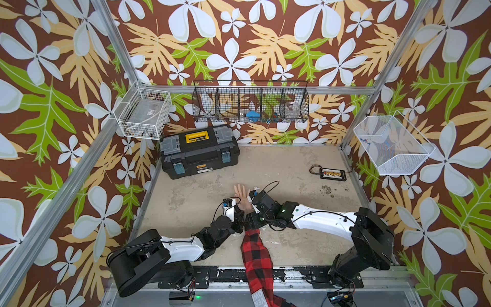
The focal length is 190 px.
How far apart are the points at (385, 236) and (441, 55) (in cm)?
65.9
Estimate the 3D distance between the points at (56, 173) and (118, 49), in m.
0.572
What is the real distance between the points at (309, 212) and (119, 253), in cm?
51.3
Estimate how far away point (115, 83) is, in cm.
80.1
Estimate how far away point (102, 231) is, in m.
0.716
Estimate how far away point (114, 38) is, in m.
0.765
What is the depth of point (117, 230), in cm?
81.3
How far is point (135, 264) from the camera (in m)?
0.446
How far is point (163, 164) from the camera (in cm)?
96.4
